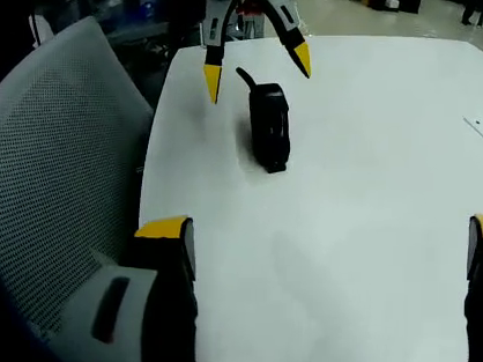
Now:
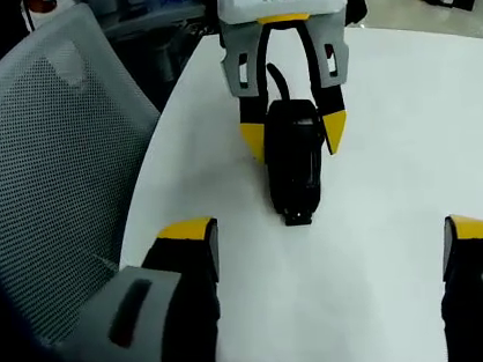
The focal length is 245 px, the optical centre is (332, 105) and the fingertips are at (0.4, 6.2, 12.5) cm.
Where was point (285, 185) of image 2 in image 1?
[264, 138]
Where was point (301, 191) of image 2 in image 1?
[276, 140]
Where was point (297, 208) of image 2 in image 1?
[274, 158]
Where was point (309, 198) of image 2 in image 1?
[282, 146]
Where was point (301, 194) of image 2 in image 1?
[276, 144]
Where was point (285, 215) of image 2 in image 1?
[267, 166]
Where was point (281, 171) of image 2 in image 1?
[263, 130]
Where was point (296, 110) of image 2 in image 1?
[265, 88]
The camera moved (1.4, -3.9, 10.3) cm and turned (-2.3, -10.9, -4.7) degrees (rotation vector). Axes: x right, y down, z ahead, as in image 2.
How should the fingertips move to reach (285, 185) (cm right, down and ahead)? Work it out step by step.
Match in image 1: (264, 138)
Lens distortion: small
Without the rotation = (264, 138) rotated by (2.3, 10.9, 4.7) degrees = (310, 123)
Shift in y = 123 − 185 = -62 px
Pixels from centre = 123 − 105 = 18 px
Depth = (focal length × move down − pixels from centre × move ahead) ÷ shift = (245 × (-3.9) − 18 × 10.3) ÷ (-62) = (-955.5 − 185.4) ÷ (-62) = -1140.9 ÷ (-62) = 18.4 cm
Right of the camera ≈ -3.7 cm
Down from the camera ≈ 6.3 cm
From the fingertips = (right, down, depth) − fingertips = (-3.7, 6.3, 18.4) − (0.4, 6.2, 12.5) = (-4.1, 0.1, 5.9) cm
Between the fingers? no
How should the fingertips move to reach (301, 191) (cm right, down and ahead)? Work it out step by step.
Match in image 1: (276, 140)
Lens distortion: small
Without the rotation = (276, 140) rotated by (2.3, 10.9, 4.7) degrees = (321, 127)
Shift in y = 127 − 191 = -64 px
Pixels from centre = 127 − 105 = 22 px
Depth = (focal length × move down − pixels from centre × move ahead) ÷ shift = (245 × (-3.9) − 22 × 10.3) ÷ (-64) = (-955.5 − 226.6) ÷ (-64) = -1182.1 ÷ (-64) = 18.5 cm
Right of the camera ≈ -2.5 cm
Down from the camera ≈ 6.8 cm
From the fingertips = (right, down, depth) − fingertips = (-2.5, 6.8, 18.5) − (0.4, 6.2, 12.5) = (-2.9, 0.6, 6.0) cm
Between the fingers? no
